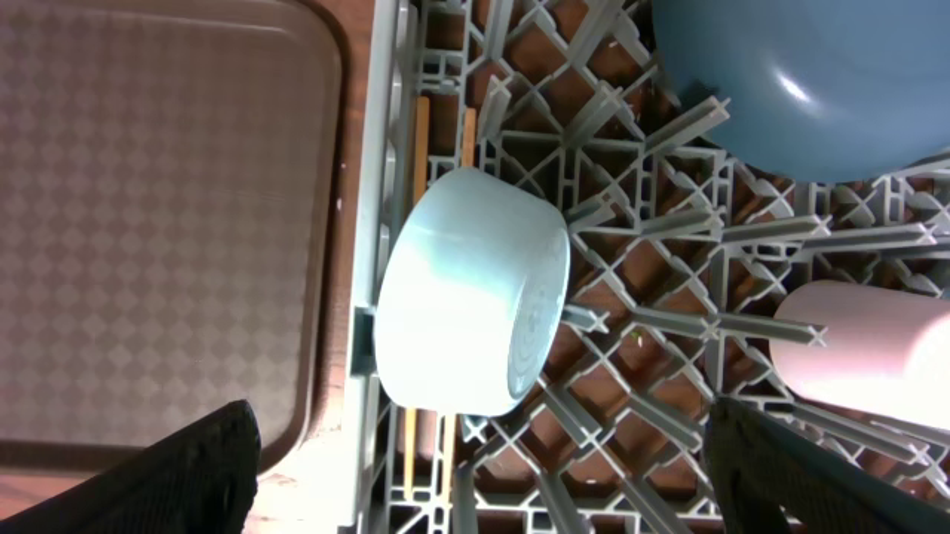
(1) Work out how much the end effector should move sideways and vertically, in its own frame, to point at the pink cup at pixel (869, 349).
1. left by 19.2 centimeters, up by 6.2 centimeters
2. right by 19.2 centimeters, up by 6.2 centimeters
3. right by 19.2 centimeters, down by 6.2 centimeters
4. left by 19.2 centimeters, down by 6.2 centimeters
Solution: 3
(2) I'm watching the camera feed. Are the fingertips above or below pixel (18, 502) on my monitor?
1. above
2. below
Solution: 1
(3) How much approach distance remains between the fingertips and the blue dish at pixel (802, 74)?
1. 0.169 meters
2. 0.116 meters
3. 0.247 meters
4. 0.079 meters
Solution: 1
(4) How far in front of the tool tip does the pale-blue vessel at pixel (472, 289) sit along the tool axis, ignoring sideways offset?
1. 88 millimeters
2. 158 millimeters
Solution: 1
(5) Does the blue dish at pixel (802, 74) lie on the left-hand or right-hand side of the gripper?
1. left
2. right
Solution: 2
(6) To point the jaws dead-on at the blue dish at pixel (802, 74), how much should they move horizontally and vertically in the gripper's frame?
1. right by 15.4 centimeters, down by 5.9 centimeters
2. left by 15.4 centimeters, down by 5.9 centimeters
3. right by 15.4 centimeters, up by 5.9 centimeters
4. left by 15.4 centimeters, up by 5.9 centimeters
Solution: 3
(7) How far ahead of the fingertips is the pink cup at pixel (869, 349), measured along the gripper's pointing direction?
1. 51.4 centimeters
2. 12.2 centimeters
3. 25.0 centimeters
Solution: 2
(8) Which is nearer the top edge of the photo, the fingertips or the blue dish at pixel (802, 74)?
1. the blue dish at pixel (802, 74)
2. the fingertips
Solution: 1
